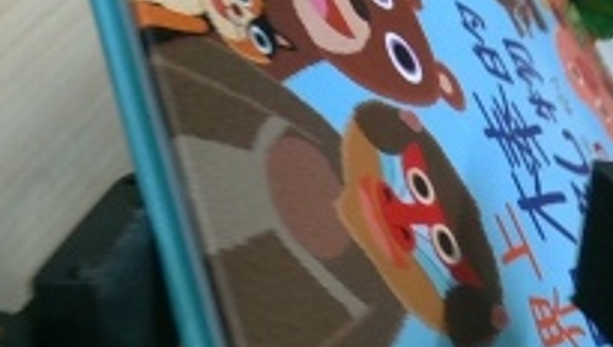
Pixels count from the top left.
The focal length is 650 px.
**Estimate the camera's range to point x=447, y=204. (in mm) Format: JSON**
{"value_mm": 130}

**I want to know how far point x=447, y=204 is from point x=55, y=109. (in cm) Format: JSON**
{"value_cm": 18.9}

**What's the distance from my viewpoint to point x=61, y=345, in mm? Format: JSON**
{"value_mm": 67}

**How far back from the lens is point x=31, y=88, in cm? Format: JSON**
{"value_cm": 26.6}

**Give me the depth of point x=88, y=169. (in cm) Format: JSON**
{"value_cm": 25.8}

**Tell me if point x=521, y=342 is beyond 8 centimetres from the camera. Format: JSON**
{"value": true}

